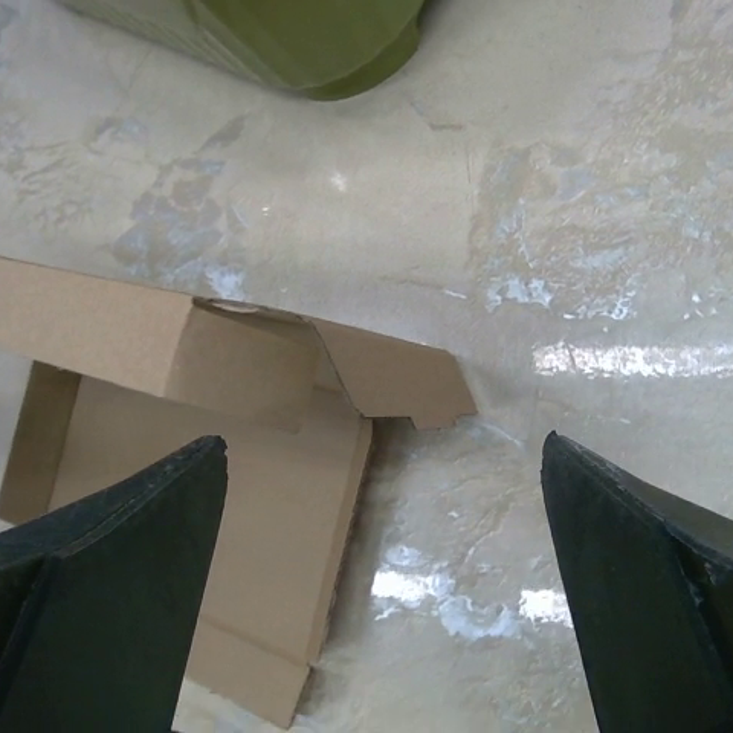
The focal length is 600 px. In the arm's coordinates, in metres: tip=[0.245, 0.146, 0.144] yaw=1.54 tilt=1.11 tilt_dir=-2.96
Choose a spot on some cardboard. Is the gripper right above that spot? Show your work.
Cardboard: at (141, 370)
Where the gripper would land: (497, 465)
Error right in the image ~ -0.068 m
Error up in the image ~ 0.022 m
Image right, in the arm's axes = (cos(yaw), sin(yaw)) = (cos(1.54), sin(1.54)) = (0.031, 1.000)
Image up, in the arm's axes = (-sin(yaw), cos(yaw)) = (-1.000, 0.031)
Move = error right * image right + error up * image up = -0.068 * (0.031, 1.000) + 0.022 * (-1.000, 0.031) = (-0.024, -0.067) m
Target = tip + move = (0.245, 0.146) + (-0.024, -0.067) = (0.221, 0.079) m
Length of the move = sqrt((-0.024)**2 + (-0.067)**2) = 0.071 m
Lined up (within 0.02 m)? 0.071 >= 0.02, so no
